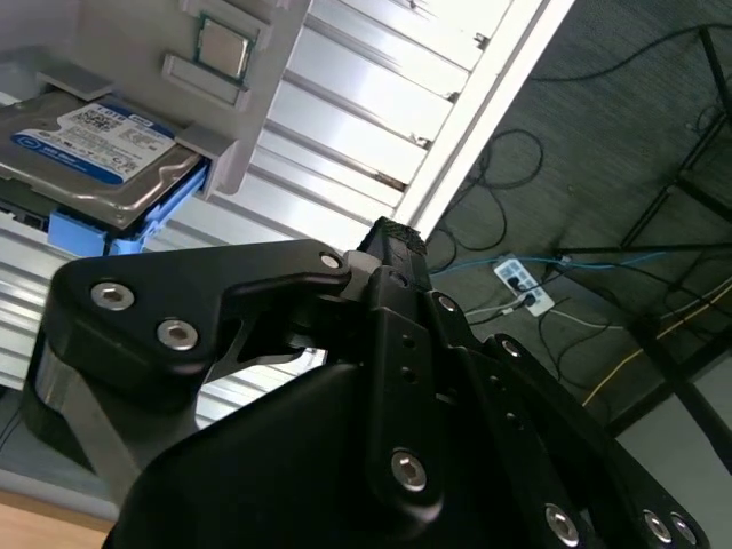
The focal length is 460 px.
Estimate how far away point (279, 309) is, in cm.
10.7
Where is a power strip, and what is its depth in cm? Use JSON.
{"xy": [511, 273], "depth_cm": 136.1}
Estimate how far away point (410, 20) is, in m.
0.309
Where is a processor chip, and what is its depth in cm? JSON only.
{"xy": [222, 46], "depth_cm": 30.4}
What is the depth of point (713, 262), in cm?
132.2
